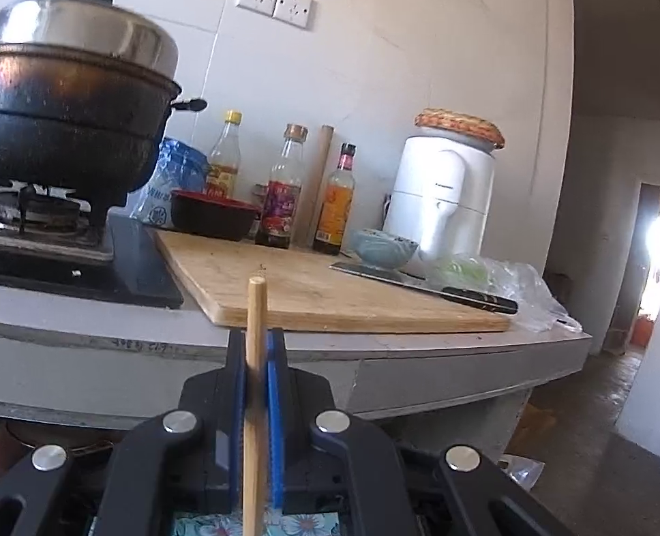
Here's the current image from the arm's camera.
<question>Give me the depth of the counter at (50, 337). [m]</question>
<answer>~0.231 m</answer>
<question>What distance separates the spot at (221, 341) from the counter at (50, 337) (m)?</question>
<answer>~0.127 m</answer>
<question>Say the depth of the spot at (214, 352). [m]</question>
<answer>~0.296 m</answer>
